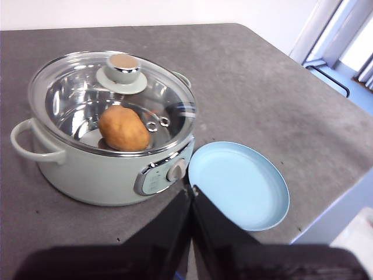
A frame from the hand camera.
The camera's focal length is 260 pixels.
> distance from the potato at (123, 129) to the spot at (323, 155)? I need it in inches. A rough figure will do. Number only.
20
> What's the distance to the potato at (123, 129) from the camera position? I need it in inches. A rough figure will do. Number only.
16
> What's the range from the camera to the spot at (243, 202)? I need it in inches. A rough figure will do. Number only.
19
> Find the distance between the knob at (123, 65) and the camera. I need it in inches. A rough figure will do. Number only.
14
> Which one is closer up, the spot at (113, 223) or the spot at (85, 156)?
spot at (85, 156)
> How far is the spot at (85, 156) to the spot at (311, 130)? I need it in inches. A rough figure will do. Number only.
24
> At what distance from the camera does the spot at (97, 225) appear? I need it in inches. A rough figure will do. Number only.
15
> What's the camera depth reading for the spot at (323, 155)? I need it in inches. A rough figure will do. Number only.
26
